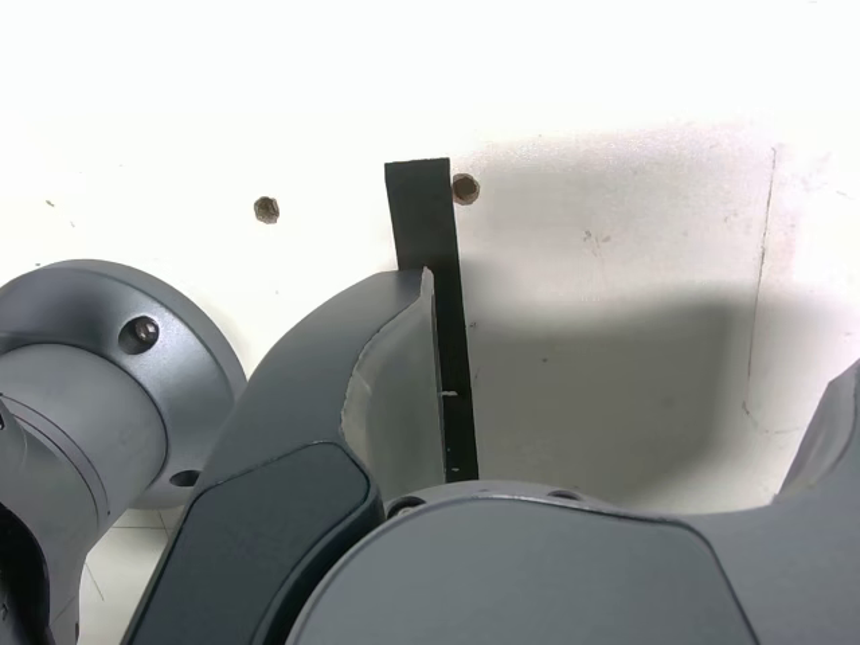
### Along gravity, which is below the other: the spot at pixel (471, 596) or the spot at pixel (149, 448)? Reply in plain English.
The spot at pixel (149, 448) is lower.

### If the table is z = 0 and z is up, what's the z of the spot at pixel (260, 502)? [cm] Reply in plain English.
It's 11.3 cm up.

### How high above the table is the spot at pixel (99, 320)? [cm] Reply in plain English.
It's 1.8 cm up.

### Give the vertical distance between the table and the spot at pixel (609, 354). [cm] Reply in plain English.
Its height is 0.0 cm.

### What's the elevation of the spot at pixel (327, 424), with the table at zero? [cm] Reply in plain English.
Its height is 10.0 cm.

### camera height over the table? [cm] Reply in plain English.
It's 16.2 cm up.

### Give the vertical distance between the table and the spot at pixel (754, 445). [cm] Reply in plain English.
Its height is 0.0 cm.

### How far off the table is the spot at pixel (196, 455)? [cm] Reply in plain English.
It's 1.8 cm up.

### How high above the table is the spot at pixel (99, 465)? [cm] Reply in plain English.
Its height is 5.2 cm.

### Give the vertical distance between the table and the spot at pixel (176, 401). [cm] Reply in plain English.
Its height is 2.0 cm.

